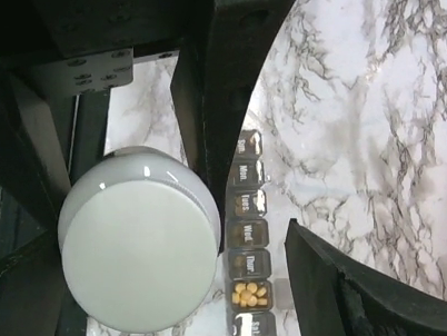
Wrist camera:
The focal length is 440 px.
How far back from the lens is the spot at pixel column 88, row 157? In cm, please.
43.4 centimetres
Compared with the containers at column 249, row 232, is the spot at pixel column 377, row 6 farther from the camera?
yep
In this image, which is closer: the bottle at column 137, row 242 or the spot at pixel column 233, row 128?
the bottle at column 137, row 242
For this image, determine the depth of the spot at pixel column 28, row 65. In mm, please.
134 millimetres
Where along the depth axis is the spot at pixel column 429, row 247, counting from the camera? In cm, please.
44.5 centimetres
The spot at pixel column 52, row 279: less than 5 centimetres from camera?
nope
